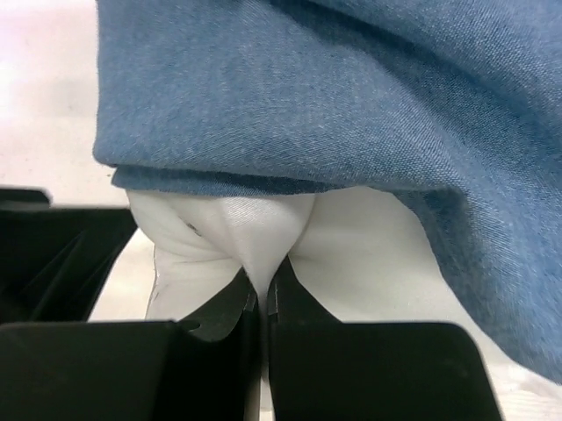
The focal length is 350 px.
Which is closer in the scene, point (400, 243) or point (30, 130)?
point (400, 243)

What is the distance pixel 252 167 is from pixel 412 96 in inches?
1.89

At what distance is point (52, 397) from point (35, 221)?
0.440 ft

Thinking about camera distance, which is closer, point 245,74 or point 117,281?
point 245,74

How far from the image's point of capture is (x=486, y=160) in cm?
9.8

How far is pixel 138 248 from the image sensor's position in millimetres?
284

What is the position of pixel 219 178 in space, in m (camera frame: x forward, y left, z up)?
(0.109, 0.019, 0.011)

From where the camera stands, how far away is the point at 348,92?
0.312 ft

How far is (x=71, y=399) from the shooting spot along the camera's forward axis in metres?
0.031

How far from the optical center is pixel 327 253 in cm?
14.6

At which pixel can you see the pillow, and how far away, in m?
(219, 232), 0.117 m

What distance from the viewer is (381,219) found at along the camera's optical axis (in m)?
0.149

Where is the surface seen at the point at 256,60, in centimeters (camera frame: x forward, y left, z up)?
(9.9, 0.7, 4.3)

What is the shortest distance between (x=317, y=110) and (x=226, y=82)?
0.028 meters

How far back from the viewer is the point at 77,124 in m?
0.302

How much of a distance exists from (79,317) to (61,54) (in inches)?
10.46

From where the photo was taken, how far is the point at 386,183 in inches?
3.77
